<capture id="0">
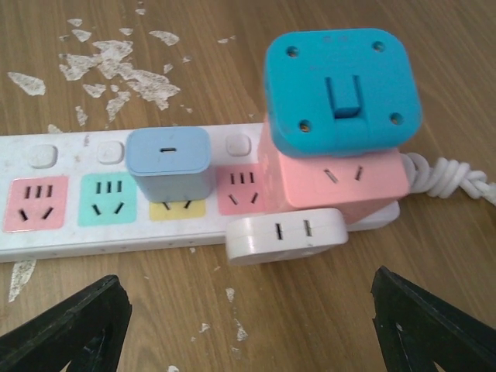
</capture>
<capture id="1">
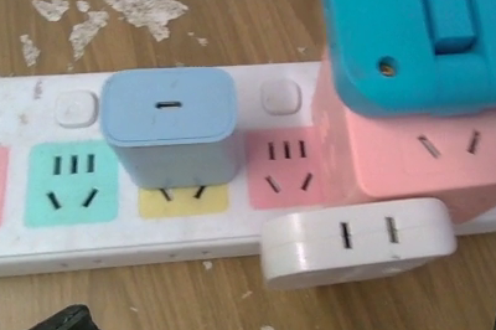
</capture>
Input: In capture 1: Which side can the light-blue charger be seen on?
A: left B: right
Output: B: right
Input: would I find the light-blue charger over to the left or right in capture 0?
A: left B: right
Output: B: right
